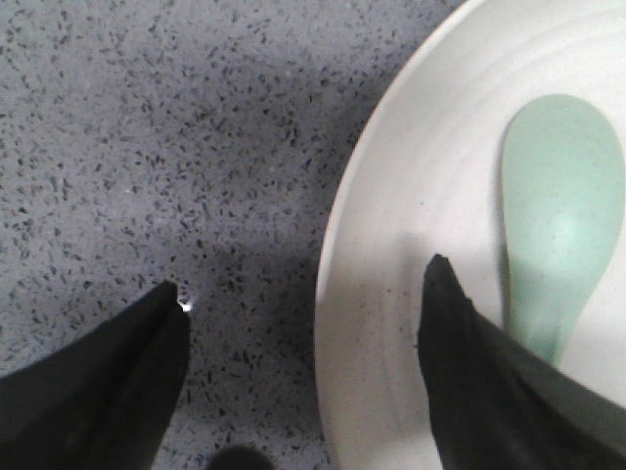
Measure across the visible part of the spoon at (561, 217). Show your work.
Actual span ≈ 8.0 cm
Edge pixels: (561, 94), (561, 356)
Apparent span = 356 - 94 = 262 px
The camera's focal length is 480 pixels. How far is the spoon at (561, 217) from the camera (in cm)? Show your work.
Depth = focal length · actual span / apparent span = 480 · 8.0 / 262 = 14.7 cm
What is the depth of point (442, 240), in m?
0.150
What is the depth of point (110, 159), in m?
0.151
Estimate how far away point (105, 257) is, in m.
0.149
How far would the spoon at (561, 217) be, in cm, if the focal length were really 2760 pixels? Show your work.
Depth = focal length · actual span / apparent span = 2760 · 8.0 / 262 = 84.3 cm
